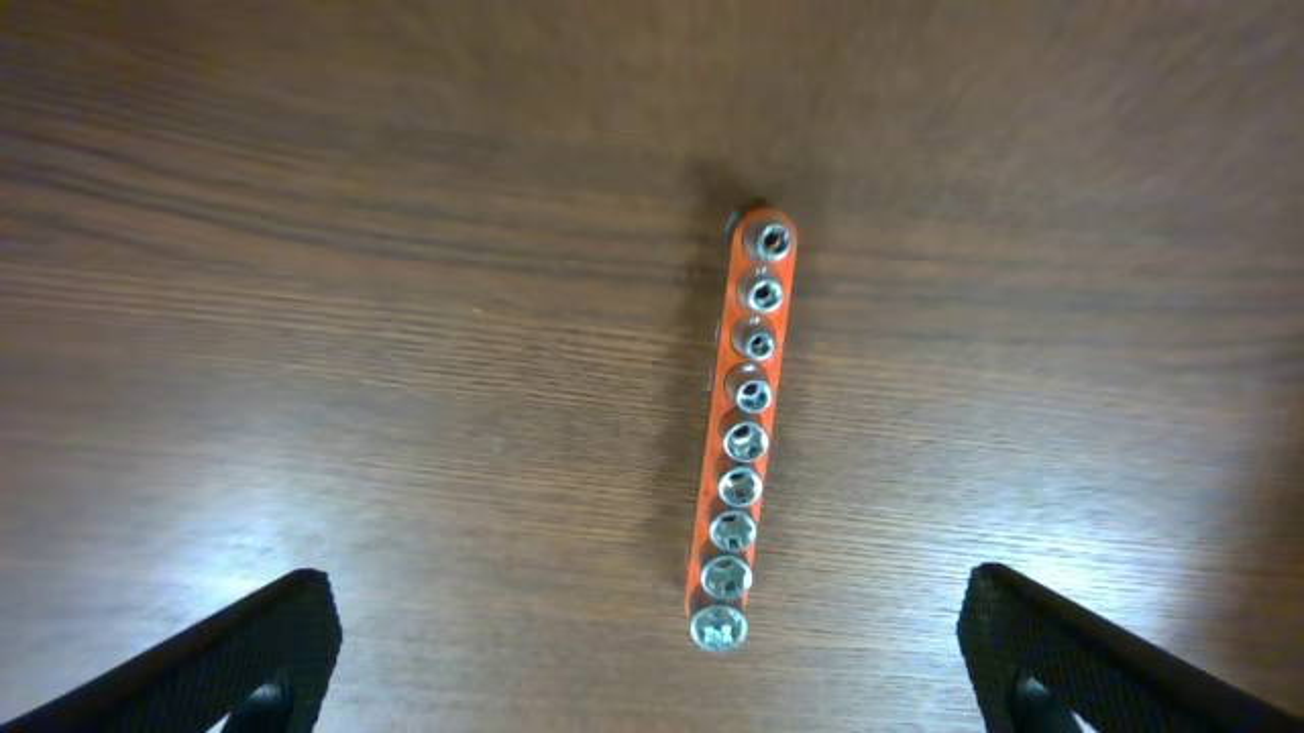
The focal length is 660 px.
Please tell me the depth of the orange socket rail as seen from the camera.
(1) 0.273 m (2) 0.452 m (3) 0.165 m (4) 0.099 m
(3) 0.165 m
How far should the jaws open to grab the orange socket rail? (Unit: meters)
0.017 m
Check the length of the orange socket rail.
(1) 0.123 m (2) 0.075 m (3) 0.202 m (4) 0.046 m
(1) 0.123 m
